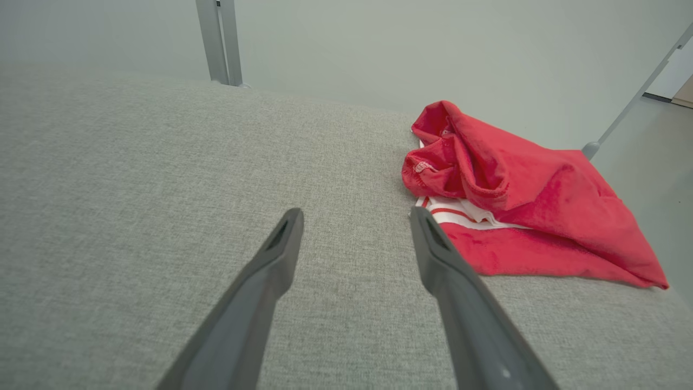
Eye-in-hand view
Q1. Looking at this photo, what's the depth of the garment at (530,216), in cm? A rough figure will do. Say it as you would aloud.
A1. Eighteen centimetres

Q2. Report the depth value at the spot at pixel (166,54). Answer in cm. A rough figure will do. Say it as you would aloud.
A2. Sixty centimetres

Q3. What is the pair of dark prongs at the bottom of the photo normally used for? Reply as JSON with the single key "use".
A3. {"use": "gripping and picking up objects"}

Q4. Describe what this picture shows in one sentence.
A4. A crumpled red cloth item with a white striped band lies on a grey textured surface, with two dark gripper fingers reaching in from the bottom.

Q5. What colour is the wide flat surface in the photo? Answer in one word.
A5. Grey

